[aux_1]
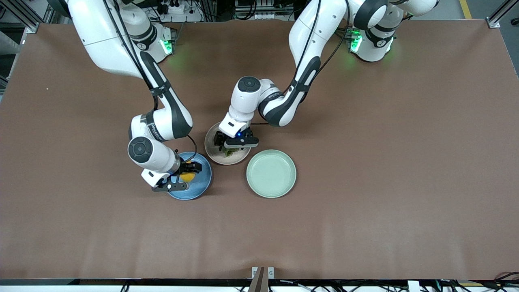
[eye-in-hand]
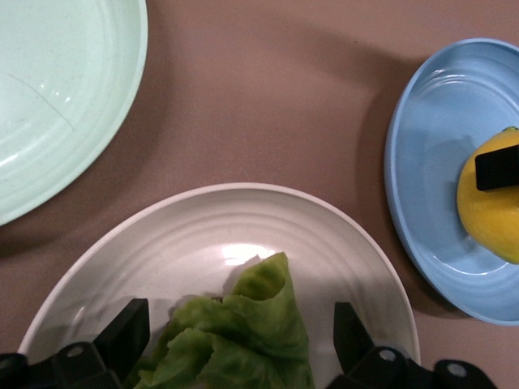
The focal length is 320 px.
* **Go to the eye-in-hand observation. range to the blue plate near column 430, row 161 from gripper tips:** 6.6 inches
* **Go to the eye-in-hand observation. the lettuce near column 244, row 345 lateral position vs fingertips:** right by 0.1 inches
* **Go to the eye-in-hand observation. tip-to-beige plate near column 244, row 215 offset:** right by 0.0 inches, then up by 2.1 inches, then forward by 0.2 inches
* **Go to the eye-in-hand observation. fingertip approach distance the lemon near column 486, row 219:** 1.3 inches
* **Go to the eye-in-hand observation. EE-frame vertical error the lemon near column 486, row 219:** up by 1.8 inches
